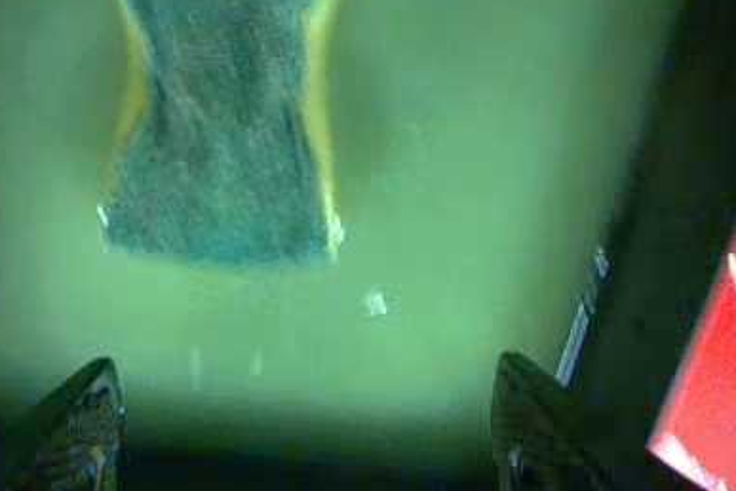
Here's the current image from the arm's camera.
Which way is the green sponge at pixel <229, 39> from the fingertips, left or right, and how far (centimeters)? Left by 1.7cm
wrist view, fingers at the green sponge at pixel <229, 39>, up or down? Up
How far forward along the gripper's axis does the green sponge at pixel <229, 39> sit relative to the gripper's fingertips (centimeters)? 5.8cm
